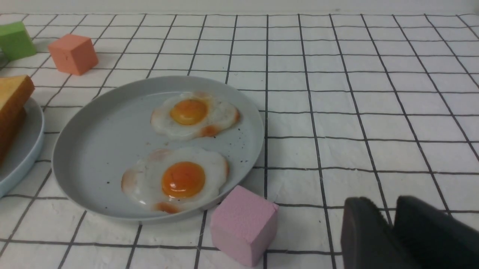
required jaw opening for the pink block seen at (243,223):
4.7 centimeters
3D distance between the pink block seen at (243,223) and the grey plate seen at (101,142):
18.1 centimeters
depth order the pink block seen at (243,223) vs the grey plate seen at (101,142) - farther:
the grey plate
